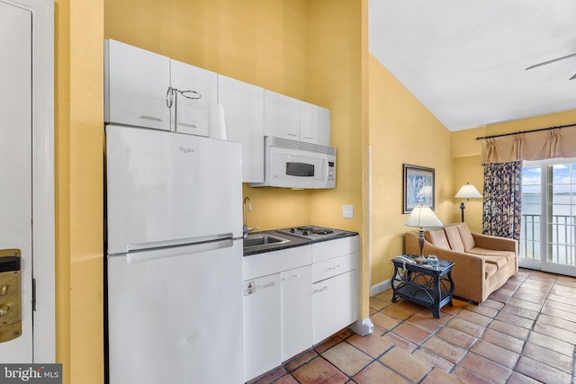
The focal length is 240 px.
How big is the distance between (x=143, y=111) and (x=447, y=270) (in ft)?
10.9

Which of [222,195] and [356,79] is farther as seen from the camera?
[356,79]

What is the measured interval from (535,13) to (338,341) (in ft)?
12.1

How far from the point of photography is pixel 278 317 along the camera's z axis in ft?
5.64

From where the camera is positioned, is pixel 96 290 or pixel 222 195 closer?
pixel 96 290

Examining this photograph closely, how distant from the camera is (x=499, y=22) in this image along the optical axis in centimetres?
249

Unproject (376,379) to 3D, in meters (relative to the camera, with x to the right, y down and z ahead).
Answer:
(0.64, 1.35, 1.72)

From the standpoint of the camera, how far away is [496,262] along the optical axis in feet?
10.6

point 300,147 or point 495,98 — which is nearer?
point 300,147

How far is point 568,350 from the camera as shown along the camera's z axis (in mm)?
2035

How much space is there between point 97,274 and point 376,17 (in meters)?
3.37

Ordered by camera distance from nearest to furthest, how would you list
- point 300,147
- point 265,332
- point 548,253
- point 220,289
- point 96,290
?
point 96,290 < point 220,289 < point 265,332 < point 300,147 < point 548,253

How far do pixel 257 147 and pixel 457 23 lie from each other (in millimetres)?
2603

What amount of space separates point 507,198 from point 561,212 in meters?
0.77

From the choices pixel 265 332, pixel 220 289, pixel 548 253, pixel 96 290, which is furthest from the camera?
pixel 548 253

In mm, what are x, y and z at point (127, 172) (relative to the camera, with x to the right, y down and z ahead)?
(-729, -90, 1079)

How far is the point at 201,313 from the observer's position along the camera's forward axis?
4.14 feet

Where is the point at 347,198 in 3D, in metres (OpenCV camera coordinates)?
(0.60, 0.06, 2.37)

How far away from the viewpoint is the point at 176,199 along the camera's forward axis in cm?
120

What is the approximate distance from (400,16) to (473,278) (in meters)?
3.14

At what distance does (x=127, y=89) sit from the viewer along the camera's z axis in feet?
4.70

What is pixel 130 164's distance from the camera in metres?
1.08

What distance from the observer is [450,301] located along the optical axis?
2869 mm
